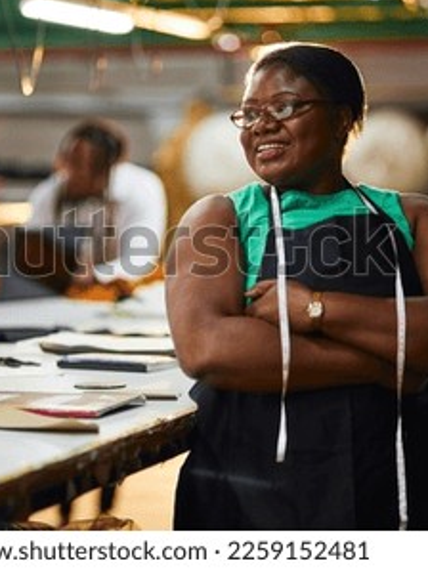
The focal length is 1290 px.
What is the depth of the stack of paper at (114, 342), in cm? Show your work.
Opposite edges: (39, 343), (173, 344)
True size ≈ 36.7 cm
Size in the image = √((173 − 39)² + (344 − 343)²) = 134 px
Depth = focal length × true size ÷ size in the image = 1290 × 36.7 ÷ 134 = 353.3 cm
